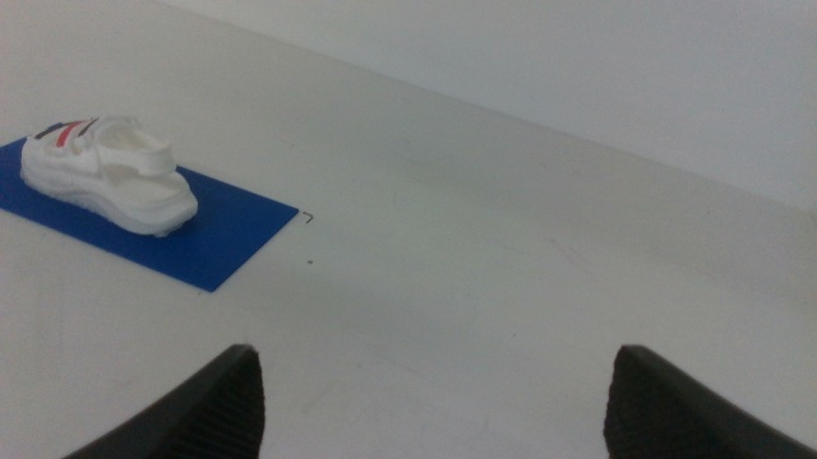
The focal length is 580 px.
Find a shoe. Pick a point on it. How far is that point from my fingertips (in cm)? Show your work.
Where the fingertips would meet: at (440, 381), depth ≈ 11.9 cm
Shoe: at (97, 165), depth ≈ 34.1 cm
Ahead = object depth - fingertip depth = 34.1 - 11.9 = 22.2 cm
Right of the fingertips ≈ -18.9 cm
Down from the fingertips ≈ -6.9 cm
Distance = √(ahead² + right² + down²) = √(22.2² + (-18.9)² + (-6.9)²) = 30.0 cm
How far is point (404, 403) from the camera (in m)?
0.29
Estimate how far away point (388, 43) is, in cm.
63.4
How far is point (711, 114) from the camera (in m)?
0.56
